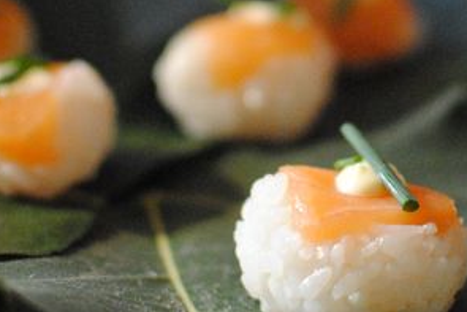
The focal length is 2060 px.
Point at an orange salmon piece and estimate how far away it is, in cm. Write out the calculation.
Location: (356, 211)
Edges: (290, 201), (459, 217)
Apparent size = √((459 - 290)² + (217 - 201)²) = 170 px
Physical size ≈ 2.6 cm
Distance = focal length · physical size / apparent size = 2060 · 2.6 / 170 = 31.5 cm
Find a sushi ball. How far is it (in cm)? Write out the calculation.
Location: (350, 252)
Edges: (235, 232), (466, 274)
Apparent size = √((466 - 235)² + (274 - 232)²) = 235 px
Physical size ≈ 3.5 cm
Distance = focal length · physical size / apparent size = 2060 · 3.5 / 235 = 30.7 cm
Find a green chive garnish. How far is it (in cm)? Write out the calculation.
Location: (380, 167)
Edges: (342, 124), (415, 209)
Apparent size = √((415 - 342)² + (209 - 124)²) = 112 px
Physical size ≈ 1.7 cm
Distance = focal length · physical size / apparent size = 2060 · 1.7 / 112 = 31.3 cm
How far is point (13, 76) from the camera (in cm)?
35.8
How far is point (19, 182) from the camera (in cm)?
35.1
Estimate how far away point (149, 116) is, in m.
0.41
